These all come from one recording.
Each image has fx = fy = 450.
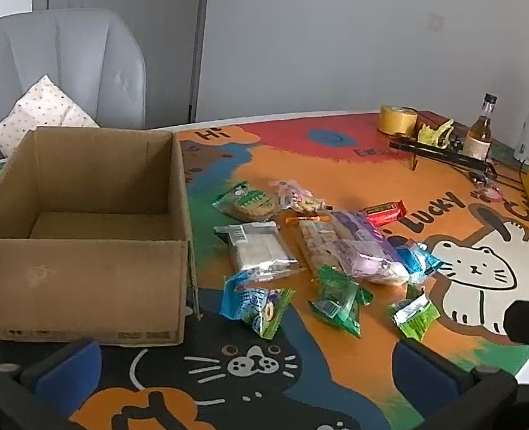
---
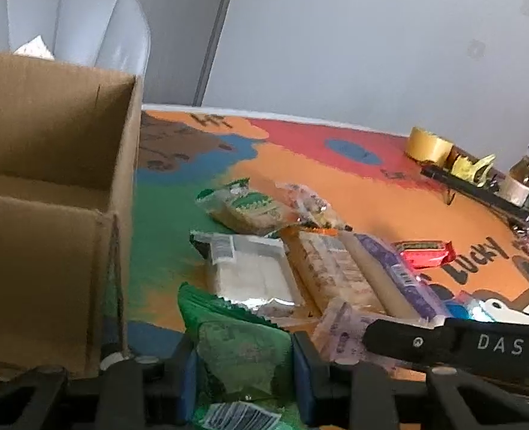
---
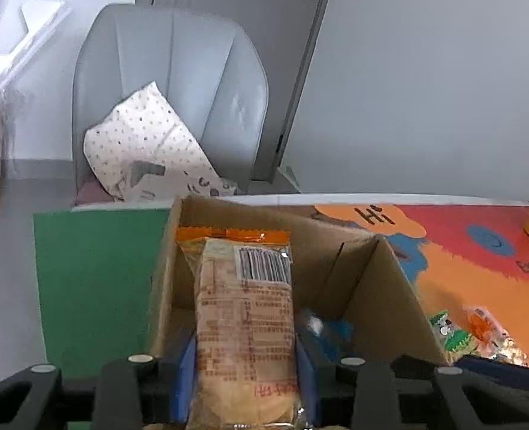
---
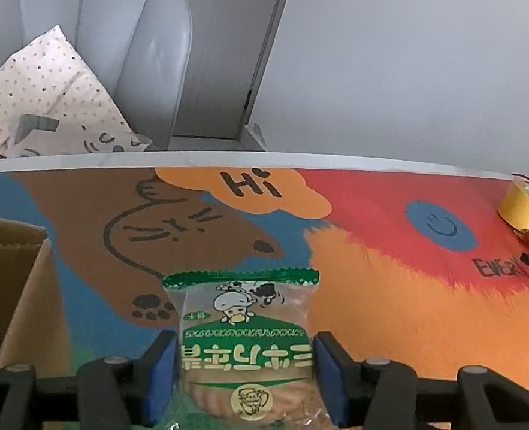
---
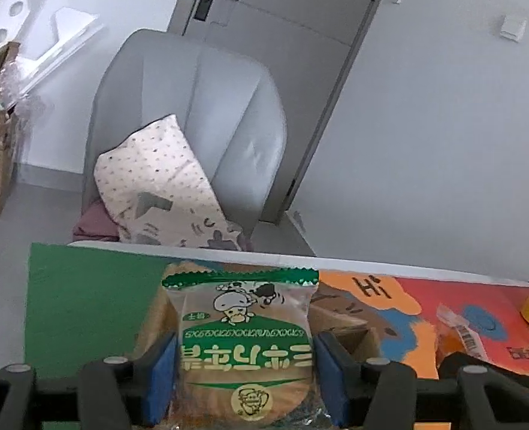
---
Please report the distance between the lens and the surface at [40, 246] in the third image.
roughly 36.3 cm
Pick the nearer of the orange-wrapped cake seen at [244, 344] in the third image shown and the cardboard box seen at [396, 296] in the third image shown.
the orange-wrapped cake
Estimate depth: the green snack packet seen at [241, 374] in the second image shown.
roughly 13.0 cm
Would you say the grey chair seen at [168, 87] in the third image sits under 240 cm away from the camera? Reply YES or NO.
YES
